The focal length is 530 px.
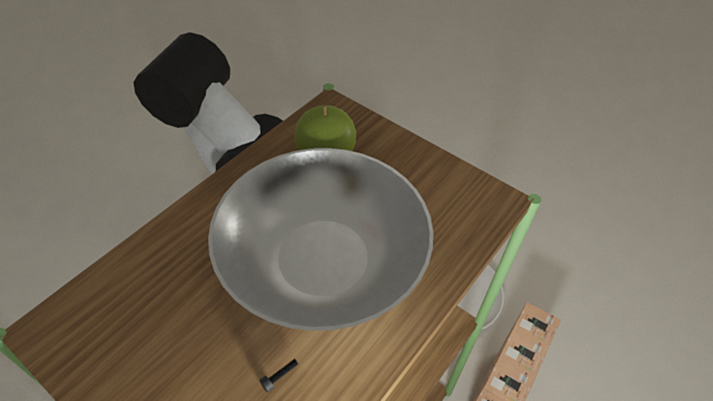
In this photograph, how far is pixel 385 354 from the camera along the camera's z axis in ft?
1.384

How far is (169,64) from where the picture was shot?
0.831 m

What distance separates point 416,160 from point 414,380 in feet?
0.968

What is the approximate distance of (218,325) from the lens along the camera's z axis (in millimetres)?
434

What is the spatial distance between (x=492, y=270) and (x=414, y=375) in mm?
431

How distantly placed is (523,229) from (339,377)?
0.854ft

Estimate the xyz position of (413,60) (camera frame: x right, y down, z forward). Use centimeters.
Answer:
(16.6, -41.1, 156.2)

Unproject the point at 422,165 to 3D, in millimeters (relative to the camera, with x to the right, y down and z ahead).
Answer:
(69, -36, 552)

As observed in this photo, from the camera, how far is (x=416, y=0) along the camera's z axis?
5.805 feet

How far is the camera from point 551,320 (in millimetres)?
825

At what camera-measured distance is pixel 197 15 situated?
1678 millimetres

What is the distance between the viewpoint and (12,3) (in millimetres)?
1693

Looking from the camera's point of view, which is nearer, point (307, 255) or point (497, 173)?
point (307, 255)

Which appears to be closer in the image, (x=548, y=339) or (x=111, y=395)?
(x=111, y=395)

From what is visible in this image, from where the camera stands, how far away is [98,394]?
396 millimetres

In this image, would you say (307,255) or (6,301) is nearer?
(307,255)

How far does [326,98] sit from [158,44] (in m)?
1.160

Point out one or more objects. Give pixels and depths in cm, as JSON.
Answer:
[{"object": "bowl", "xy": [321, 239], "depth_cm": 48.5}, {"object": "bolt", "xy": [277, 375], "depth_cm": 40.0}]
